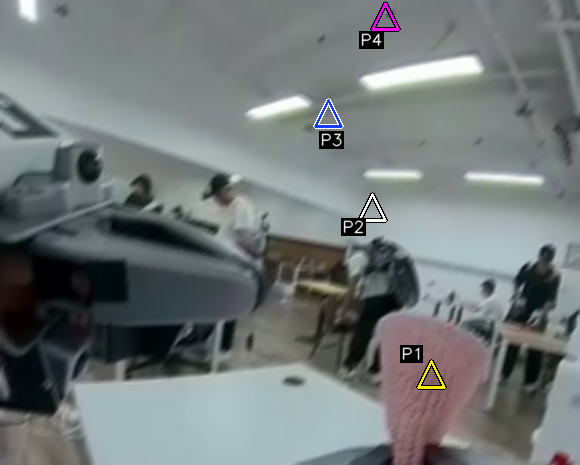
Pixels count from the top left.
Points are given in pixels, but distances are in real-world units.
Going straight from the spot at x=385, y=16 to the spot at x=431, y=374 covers 11.4 feet.
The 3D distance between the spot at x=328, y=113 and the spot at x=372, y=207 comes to 5.6 feet.
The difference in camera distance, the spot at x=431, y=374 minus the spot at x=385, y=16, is -8.9 feet.
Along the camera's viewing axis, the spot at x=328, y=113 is 16.2 feet out.
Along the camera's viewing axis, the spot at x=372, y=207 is 18.2 feet out.
